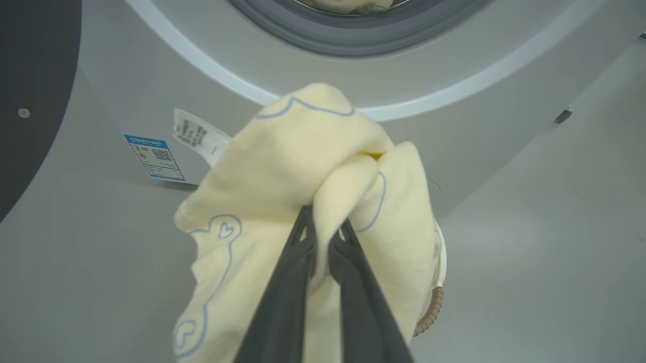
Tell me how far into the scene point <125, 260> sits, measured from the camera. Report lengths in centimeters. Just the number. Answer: 40.3
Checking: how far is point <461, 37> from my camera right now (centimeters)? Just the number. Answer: 25.2
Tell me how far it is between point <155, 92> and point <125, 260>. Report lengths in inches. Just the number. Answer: 11.3
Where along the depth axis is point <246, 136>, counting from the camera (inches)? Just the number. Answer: 3.9
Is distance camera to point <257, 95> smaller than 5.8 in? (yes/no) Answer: No
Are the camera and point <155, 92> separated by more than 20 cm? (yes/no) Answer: Yes
